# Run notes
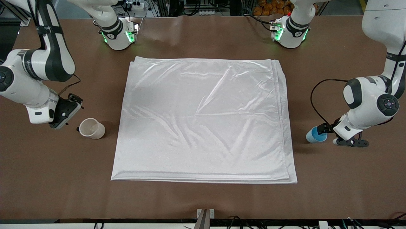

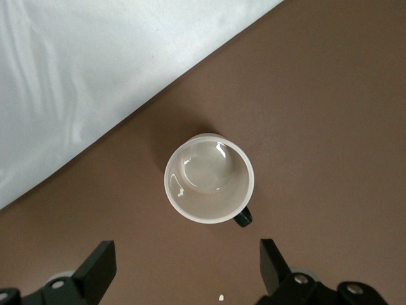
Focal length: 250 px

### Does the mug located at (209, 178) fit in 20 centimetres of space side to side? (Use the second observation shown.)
yep

